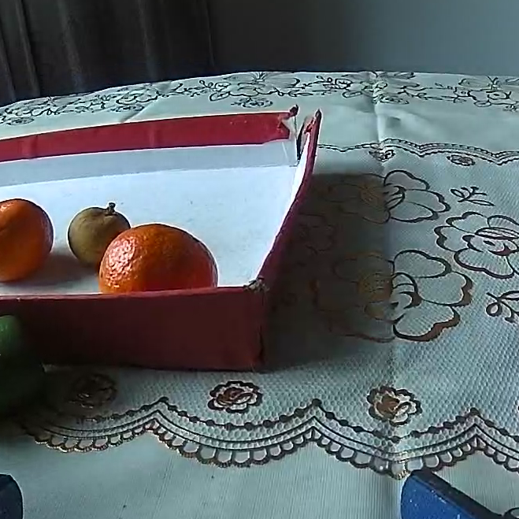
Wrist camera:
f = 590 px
In real life, the tangerine at pixel (x=154, y=256) is about 0.039m long.
Of the pair the red box and the tangerine at pixel (x=154, y=256), the one farther out is the red box.
